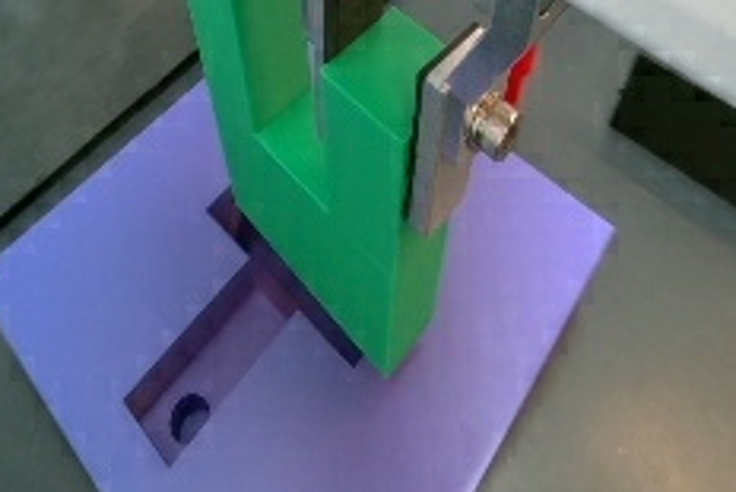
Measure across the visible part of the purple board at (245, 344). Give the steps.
True span ≈ 23.7 cm
Edges: (31, 228), (480, 472)
Span in pixels = √((480 − 31)² + (472 − 228)²) = 511 px
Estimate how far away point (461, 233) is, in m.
0.252
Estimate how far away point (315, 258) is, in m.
0.195
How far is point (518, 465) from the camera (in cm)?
25.4
